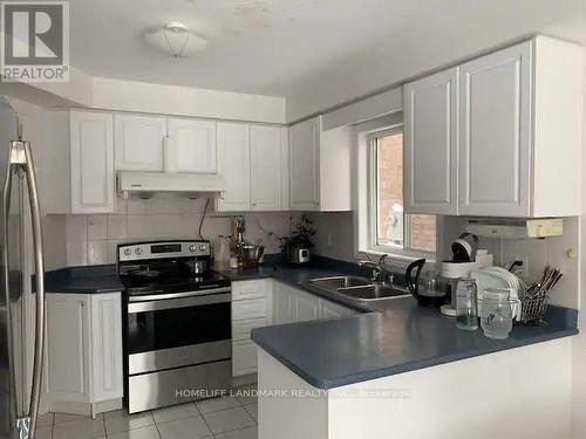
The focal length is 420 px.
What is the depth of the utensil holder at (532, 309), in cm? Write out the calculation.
Endpoints: (535, 296), (535, 322)
True size ≈ 11.9 cm
Size in pixels = 322 − 296 = 26 px
Distance = focal length × true size ÷ size in pixels = 420 × 11.9 ÷ 26 = 192.2 cm
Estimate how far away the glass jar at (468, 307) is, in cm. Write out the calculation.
Endpoints: (465, 278), (467, 330)
True size ≈ 24.1 cm
Size in pixels = √((467 − 465)² + (330 − 278)²) = 52 px
Distance = focal length × true size ÷ size in pixels = 420 × 24.1 ÷ 52 = 194.7 cm
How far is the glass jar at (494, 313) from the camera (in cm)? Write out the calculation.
Endpoints: (497, 288), (496, 339)
True size ≈ 22.4 cm
Size in pixels = √((497 − 496)² + (339 − 288)²) = 51 px
Distance = focal length × true size ÷ size in pixels = 420 × 22.4 ÷ 51 = 184.5 cm
